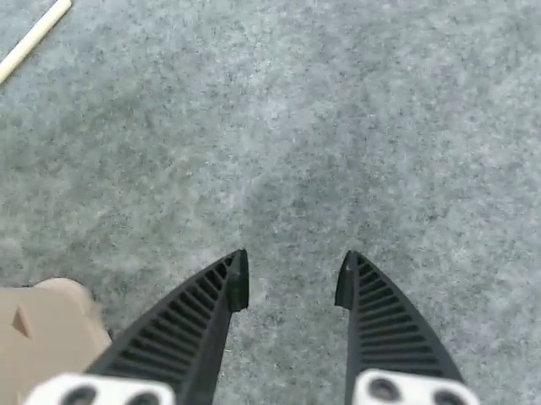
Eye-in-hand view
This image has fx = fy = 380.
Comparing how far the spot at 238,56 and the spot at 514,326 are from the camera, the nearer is the spot at 514,326.
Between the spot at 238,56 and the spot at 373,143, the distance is 82 mm.
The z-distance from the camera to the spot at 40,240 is 183 mm.
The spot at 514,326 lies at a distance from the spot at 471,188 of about 62 mm.
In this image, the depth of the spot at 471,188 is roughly 179 mm.
